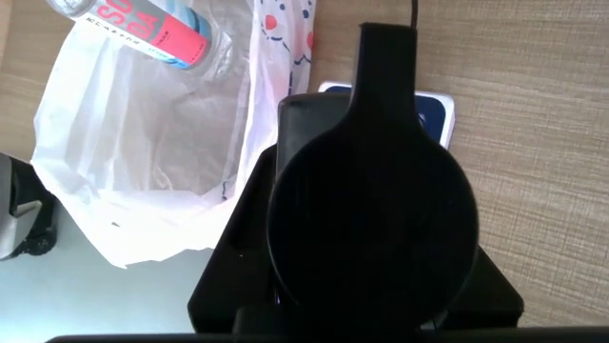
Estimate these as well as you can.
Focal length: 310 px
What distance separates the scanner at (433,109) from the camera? It's roughly 25 cm from the lens.
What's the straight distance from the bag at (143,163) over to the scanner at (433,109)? Roughly 34 cm in a straight line.
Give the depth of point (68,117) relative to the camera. The depth is 31 cm.
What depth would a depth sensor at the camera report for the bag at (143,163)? Maybe 39 cm.
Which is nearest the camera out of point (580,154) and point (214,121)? Point (580,154) is closer to the camera.
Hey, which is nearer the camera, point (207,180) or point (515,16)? Looks like point (515,16).
